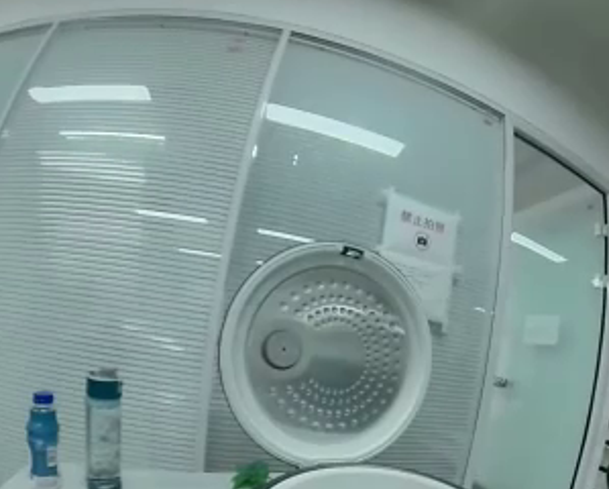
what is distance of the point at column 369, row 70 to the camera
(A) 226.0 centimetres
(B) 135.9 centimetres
B
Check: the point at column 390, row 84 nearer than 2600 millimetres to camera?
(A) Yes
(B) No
A
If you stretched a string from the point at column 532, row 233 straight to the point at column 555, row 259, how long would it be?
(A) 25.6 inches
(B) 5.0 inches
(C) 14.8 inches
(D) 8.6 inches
D
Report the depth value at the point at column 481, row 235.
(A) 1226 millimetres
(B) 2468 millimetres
A
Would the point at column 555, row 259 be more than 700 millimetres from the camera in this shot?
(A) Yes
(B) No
A
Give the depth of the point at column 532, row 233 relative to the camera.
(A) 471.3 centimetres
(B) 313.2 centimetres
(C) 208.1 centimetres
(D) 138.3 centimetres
D
